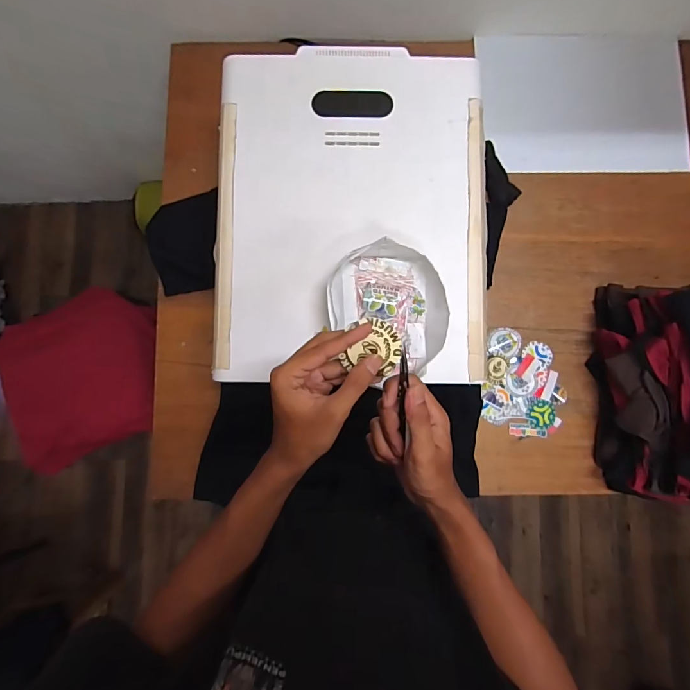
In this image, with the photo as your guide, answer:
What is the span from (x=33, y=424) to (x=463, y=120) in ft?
3.59

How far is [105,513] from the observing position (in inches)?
57.02

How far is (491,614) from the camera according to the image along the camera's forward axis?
0.38 m

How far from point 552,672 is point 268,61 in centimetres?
82.7

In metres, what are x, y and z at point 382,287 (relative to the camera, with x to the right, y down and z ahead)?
(0.054, -0.083, 0.557)

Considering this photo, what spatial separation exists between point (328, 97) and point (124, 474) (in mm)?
1488

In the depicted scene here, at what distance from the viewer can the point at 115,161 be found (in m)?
1.56

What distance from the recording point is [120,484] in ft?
4.84

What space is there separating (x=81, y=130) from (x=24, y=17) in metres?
0.33

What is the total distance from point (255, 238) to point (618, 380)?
639 mm

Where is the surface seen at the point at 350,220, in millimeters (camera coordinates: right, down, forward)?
(8, -187, 579)

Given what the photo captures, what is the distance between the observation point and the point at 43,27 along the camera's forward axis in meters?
1.26

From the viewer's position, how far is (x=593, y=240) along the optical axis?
74.4 cm

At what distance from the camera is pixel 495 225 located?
29.44 inches

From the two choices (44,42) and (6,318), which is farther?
(6,318)

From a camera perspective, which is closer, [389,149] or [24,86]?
[389,149]

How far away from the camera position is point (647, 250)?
731 mm

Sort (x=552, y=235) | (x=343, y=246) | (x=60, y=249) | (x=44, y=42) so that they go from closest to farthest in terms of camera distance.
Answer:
1. (x=343, y=246)
2. (x=552, y=235)
3. (x=44, y=42)
4. (x=60, y=249)

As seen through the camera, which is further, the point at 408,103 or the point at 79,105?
the point at 79,105

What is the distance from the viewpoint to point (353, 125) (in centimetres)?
58.8

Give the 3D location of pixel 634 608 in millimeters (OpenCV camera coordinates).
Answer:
(1081, 985, 1471)

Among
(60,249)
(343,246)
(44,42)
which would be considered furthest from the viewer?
(60,249)

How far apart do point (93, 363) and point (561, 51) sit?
123.5 centimetres
